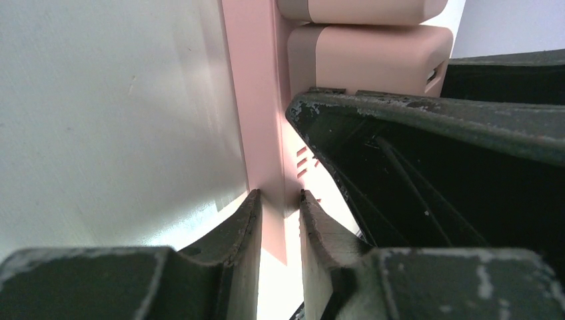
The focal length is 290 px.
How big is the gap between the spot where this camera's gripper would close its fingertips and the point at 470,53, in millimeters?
529

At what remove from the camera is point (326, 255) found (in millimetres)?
67

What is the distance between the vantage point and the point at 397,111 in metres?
0.075

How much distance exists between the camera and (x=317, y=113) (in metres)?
0.095

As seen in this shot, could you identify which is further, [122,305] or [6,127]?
[6,127]

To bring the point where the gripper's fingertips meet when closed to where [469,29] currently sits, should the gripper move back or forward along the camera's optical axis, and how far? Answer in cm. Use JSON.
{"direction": "forward", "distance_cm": 33.8}

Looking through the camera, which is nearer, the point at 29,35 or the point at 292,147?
the point at 29,35

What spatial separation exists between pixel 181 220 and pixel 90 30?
0.263 ft

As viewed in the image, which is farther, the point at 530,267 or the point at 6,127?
the point at 6,127

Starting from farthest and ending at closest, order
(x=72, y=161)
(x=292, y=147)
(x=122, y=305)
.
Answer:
(x=292, y=147), (x=72, y=161), (x=122, y=305)

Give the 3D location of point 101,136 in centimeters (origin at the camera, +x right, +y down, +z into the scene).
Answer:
(-5.8, -0.8, 9.1)

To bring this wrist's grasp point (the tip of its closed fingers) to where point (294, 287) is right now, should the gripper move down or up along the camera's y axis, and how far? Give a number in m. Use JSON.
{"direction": "down", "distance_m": 0.096}

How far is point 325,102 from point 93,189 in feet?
0.267

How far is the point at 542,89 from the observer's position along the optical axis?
7.8 centimetres

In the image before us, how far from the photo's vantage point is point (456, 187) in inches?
2.75

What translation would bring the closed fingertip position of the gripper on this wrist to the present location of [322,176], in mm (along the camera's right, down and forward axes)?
(22, -10, 5)

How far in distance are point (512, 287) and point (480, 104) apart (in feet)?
0.167

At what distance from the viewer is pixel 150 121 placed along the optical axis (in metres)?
0.102

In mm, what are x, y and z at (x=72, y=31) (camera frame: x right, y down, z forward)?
(-57, -35, 76)

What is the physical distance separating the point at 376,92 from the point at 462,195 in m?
0.038

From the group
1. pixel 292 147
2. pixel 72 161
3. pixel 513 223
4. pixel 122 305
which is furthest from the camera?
pixel 292 147

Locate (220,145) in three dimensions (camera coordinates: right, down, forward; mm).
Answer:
(-29, -8, 132)

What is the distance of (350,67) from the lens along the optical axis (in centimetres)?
9.0

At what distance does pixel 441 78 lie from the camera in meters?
0.091

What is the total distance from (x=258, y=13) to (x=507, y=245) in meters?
0.100

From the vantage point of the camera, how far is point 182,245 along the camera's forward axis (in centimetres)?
13.3

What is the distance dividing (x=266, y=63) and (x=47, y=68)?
0.215 ft
